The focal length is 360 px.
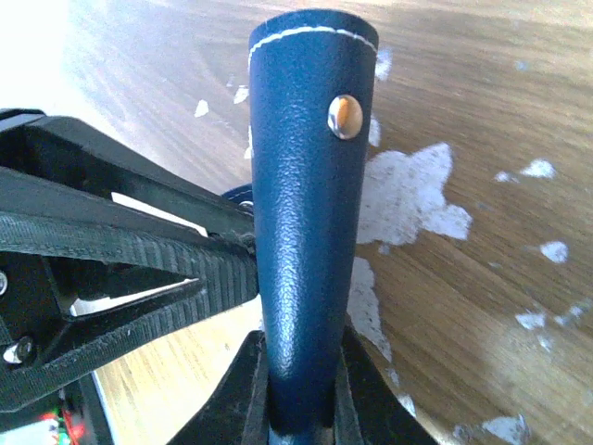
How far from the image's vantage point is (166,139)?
0.210 metres

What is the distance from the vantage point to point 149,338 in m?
0.102

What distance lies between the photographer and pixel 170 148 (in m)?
0.207

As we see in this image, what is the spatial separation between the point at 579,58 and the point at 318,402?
0.086 metres

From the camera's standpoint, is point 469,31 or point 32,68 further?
point 32,68

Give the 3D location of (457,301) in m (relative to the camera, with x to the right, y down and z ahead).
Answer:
(0.040, 0.020, 0.091)

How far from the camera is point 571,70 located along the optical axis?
0.246 feet

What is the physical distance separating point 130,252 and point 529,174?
9.4cm

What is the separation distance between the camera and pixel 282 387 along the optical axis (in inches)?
2.62

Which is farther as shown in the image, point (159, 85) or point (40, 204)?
point (159, 85)

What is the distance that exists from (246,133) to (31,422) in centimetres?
31.6

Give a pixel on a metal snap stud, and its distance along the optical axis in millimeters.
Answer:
(345, 116), 55 millimeters

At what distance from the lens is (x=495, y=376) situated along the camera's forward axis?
3.31 inches

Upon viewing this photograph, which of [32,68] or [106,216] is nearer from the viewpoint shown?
[106,216]

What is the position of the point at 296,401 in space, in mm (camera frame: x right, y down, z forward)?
(0, 33, 68)

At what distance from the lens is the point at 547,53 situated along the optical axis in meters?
0.078

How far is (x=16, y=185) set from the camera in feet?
0.269

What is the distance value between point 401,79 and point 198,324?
144mm
